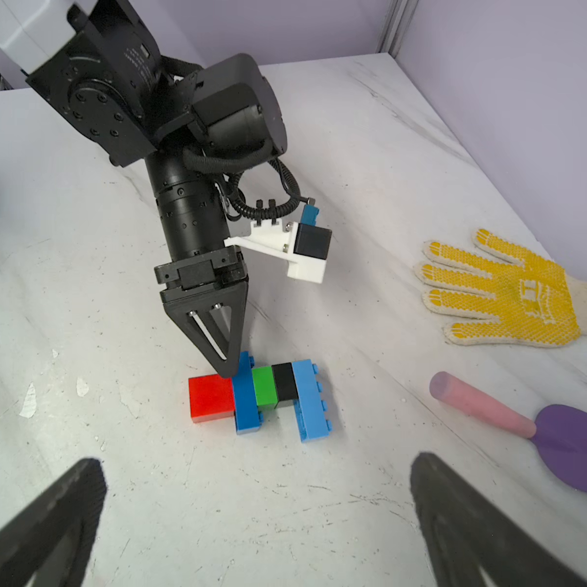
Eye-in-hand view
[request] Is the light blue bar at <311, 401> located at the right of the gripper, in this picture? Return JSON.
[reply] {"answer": true}
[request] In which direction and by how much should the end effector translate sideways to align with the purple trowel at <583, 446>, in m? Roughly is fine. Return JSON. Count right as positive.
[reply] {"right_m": 0.31}
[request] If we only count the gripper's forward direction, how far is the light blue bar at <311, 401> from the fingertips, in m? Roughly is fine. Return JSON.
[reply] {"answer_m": 0.16}
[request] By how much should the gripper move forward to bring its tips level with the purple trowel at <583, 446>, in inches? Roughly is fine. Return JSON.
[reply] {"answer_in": 6}
